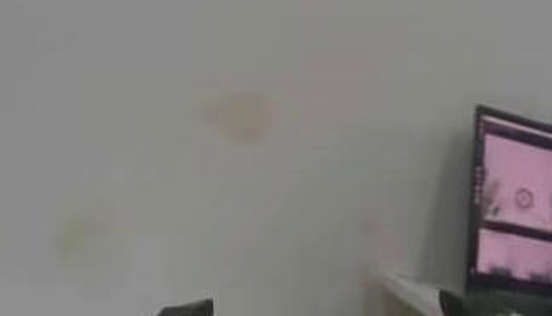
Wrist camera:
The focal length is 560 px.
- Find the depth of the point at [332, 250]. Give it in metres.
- I'd say 0.757 m.
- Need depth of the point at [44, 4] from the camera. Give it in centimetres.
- I'd say 65.3 cm.
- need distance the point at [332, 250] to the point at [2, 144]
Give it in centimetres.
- Looks like 42.7 cm.
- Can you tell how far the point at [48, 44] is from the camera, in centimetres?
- 65.6 cm.
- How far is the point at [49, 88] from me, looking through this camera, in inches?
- About 25.9 in.
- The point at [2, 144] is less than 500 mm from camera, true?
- no
